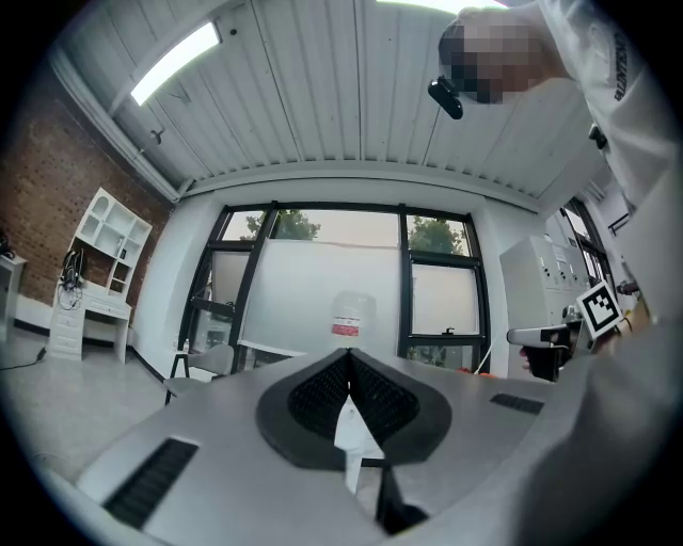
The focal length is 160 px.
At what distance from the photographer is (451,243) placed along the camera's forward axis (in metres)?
1.737

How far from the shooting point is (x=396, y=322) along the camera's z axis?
56.84 inches

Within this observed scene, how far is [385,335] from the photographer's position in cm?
141.4

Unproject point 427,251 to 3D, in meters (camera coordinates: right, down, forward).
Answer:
(0.936, -0.219, 1.710)

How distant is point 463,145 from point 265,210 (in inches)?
102.34

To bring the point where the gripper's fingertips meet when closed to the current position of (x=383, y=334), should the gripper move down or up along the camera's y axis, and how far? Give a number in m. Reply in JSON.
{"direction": "down", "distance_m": 0.547}

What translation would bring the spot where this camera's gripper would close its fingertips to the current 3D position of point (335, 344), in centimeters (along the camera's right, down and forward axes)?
(-6.3, 37.1, 74.8)

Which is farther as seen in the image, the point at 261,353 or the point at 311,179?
the point at 311,179

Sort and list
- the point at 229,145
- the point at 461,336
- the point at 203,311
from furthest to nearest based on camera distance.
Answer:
the point at 203,311 → the point at 229,145 → the point at 461,336

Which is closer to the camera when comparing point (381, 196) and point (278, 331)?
point (278, 331)

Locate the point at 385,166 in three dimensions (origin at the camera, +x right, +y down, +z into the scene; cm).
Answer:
(44.9, -115.4, 157.9)

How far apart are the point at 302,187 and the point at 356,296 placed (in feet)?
5.193

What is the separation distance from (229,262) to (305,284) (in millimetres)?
1169

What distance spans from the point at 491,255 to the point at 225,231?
346.5 centimetres

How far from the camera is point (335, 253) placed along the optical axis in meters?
1.751

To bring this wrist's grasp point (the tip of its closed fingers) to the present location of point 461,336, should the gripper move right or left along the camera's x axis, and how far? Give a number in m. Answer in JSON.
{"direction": "right", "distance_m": 1.110}

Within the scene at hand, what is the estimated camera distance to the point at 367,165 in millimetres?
1600

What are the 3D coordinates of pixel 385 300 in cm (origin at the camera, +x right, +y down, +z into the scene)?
(39.5, 29.3, 152.6)

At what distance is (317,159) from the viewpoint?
1.677m

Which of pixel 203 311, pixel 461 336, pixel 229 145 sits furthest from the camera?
pixel 203 311

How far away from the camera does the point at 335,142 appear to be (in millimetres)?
1461

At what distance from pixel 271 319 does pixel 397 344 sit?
128.1 centimetres

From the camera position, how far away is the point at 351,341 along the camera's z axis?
2.749ft

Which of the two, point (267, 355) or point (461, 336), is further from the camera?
point (267, 355)

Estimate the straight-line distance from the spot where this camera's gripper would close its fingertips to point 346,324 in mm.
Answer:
803

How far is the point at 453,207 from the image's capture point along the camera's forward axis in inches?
68.17

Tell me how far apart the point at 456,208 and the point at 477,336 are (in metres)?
1.529
